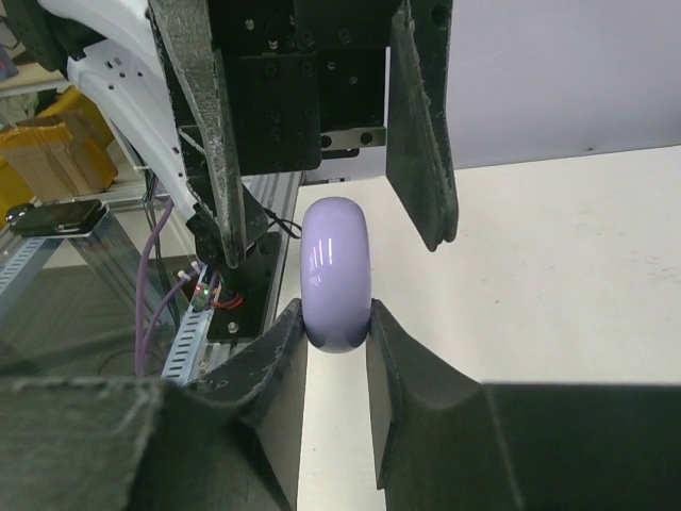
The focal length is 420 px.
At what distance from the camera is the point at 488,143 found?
76.0 centimetres

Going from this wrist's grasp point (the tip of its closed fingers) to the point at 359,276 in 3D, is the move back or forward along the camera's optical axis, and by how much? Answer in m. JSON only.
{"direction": "back", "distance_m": 0.037}

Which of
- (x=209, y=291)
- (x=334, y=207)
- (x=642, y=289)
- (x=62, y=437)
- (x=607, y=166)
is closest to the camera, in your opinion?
(x=62, y=437)

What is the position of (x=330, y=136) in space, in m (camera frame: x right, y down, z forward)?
(-0.006, -0.057, 0.194)

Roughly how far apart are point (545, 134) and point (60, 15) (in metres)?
0.723

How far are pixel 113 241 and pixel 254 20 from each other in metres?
0.768

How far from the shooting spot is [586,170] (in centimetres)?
64.2

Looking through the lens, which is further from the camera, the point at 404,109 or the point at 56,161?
the point at 56,161

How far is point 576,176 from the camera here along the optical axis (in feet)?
2.090

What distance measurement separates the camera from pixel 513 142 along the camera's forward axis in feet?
2.479

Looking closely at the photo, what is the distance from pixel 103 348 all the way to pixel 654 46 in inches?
38.37

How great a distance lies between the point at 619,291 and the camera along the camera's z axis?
473 millimetres

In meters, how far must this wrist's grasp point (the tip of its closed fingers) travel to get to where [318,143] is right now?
0.080

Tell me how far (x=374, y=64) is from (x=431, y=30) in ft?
0.133

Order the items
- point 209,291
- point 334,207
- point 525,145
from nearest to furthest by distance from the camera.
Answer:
point 334,207 < point 209,291 < point 525,145

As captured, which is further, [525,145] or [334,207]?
[525,145]

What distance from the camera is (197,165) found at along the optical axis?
6.83 inches

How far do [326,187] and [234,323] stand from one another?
30.3cm

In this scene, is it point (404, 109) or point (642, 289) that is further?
point (642, 289)

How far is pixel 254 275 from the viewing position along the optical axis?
1.786 ft

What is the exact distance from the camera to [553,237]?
54.9 cm

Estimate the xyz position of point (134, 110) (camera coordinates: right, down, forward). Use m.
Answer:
(-0.215, -0.153, 0.425)

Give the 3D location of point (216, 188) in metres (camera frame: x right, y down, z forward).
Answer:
(-0.037, -0.021, 0.122)

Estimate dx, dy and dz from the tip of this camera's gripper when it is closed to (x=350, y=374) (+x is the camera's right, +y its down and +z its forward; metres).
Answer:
(0.011, 0.108, 0.301)

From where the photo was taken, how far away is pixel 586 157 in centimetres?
66.6

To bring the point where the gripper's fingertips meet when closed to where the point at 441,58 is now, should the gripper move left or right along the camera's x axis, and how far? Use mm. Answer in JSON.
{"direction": "right", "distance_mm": 36}
